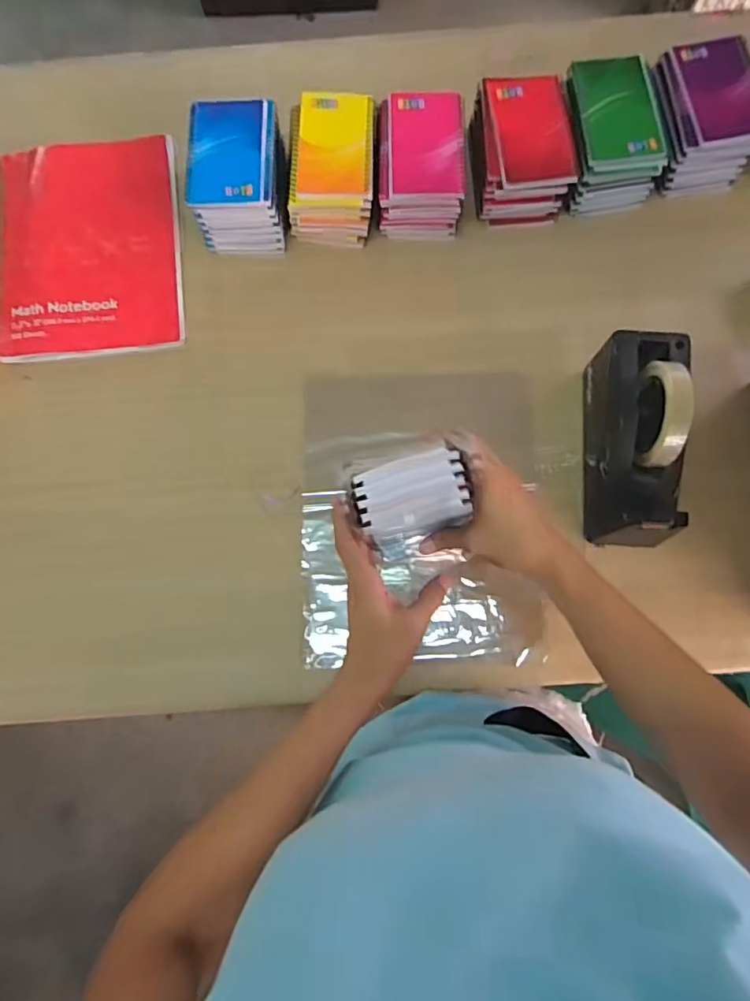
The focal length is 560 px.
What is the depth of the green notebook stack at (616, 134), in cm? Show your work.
Endpoints: (615, 57), (618, 211)
Real span ≈ 17.6 cm
Span in pixels = √((618 − 615)² + (211 − 57)²) = 154 px
Distance = focal length × real span ÷ span in pixels = 560 × 17.6 ÷ 154 = 64.0 cm
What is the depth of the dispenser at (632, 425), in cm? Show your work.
Endpoints: (637, 330), (637, 546)
Real span ≈ 21.2 cm
Span in pixels = 546 − 330 = 216 px
Distance = focal length × real span ÷ span in pixels = 560 × 21.2 ÷ 216 = 55.0 cm
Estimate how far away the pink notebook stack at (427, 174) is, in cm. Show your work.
Endpoints: (422, 91), (421, 240)
Real span ≈ 17.1 cm
Span in pixels = √((422 − 421)² + (240 − 91)²) = 149 px
Distance = focal length × real span ÷ span in pixels = 560 × 17.1 ÷ 149 = 64.3 cm
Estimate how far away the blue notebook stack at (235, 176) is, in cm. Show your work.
Endpoints: (235, 99), (235, 254)
Real span ≈ 17.8 cm
Span in pixels = 254 − 99 = 155 px
Distance = focal length × real span ÷ span in pixels = 560 × 17.8 ÷ 155 = 64.3 cm
